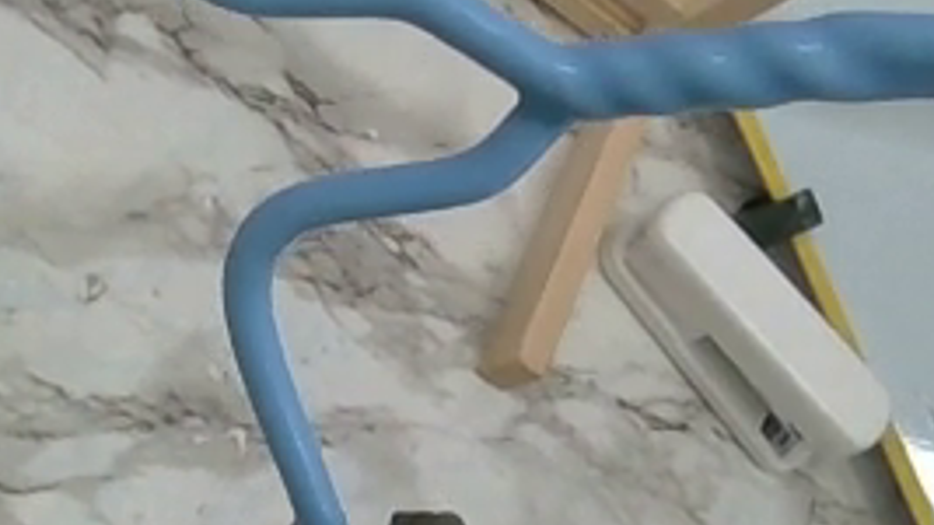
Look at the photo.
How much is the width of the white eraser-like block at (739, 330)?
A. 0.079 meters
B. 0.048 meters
B.
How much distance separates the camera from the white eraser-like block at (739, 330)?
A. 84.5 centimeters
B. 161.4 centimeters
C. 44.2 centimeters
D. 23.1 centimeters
C.
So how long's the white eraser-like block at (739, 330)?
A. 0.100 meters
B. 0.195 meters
A.
